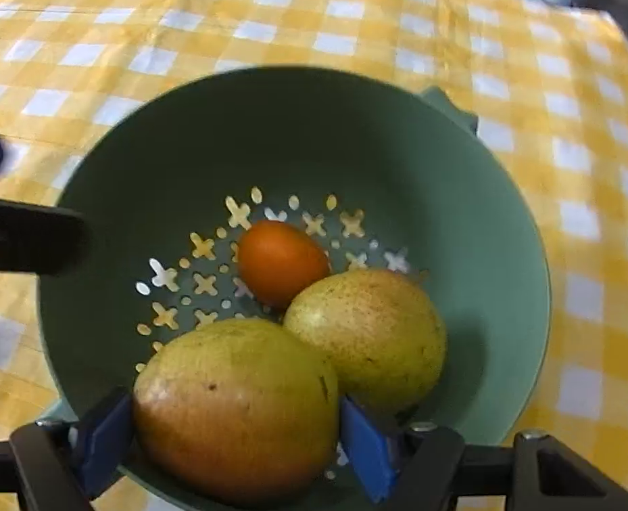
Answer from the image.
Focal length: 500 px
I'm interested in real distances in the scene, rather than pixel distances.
distance point 18,178 to point 43,229: 200 mm
depth to point 347,422: 130 mm
depth at point 356,172: 266 mm
